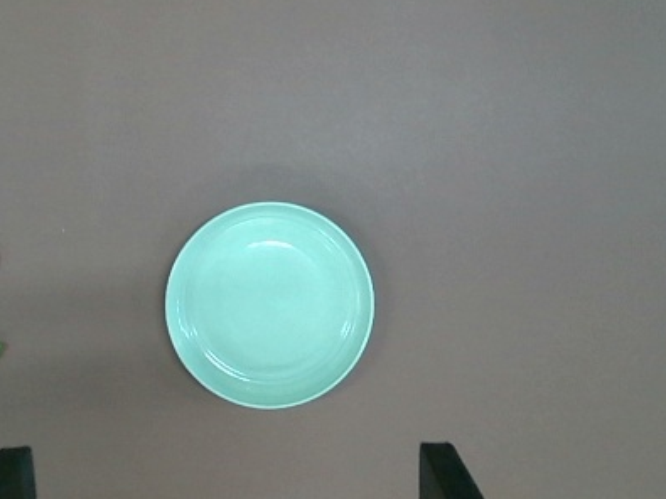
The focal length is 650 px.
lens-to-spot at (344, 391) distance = 66.2 centimeters
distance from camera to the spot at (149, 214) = 62.4 centimeters
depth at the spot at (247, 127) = 62.8 centimeters
